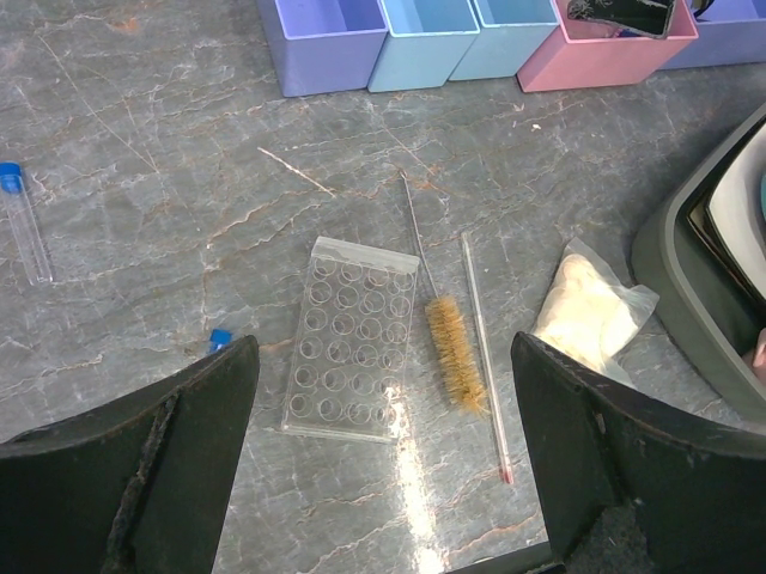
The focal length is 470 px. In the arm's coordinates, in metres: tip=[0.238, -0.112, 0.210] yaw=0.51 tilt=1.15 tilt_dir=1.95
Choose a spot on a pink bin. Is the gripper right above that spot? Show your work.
Pink bin: pixel (581, 56)
Spot straight below the gripper: (310, 383)
Offset right in the picture ≈ 0.212 m
Offset up in the picture ≈ 0.274 m
Picture right, in the arm's axes = (cos(yaw), sin(yaw)) = (cos(0.51), sin(0.51)) = (0.873, 0.488)
Picture up, in the arm's axes = (-sin(yaw), cos(yaw)) = (-0.488, 0.873)
Move = offset right * picture right + offset up * picture up = 0.212 * (0.873, 0.488) + 0.274 * (-0.488, 0.873) = (0.051, 0.343) m
Target = tip + move = (0.238, -0.112) + (0.051, 0.343) = (0.289, 0.231) m
Distance to move = sqrt(0.051^2 + 0.343^2) = 0.347 m
Lined up (within 0.02 m)? 0.347 >= 0.02, so no
